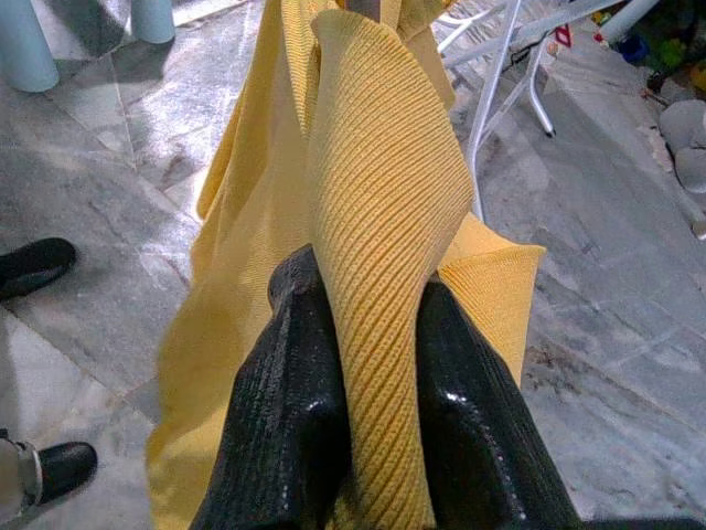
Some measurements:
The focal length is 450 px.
The camera is separated from the yellow garment at pixel (375, 187) by 2.5 in.
Relative to the camera, the spot at pixel (682, 443) sits at a depth of 46.2 in.
In this image, the depth of the spot at pixel (345, 148) is roughly 2.6 in.
Relative to the camera, the spot at pixel (190, 162) sits at a depth of 35.4 in.
Measured from the camera, the spot at pixel (452, 348) is 2.4 in away.
The camera sees the spot at pixel (19, 409) at a depth of 26.0 in.
From where the picture was taken, the spot at pixel (106, 21) is about 36.9 in away.
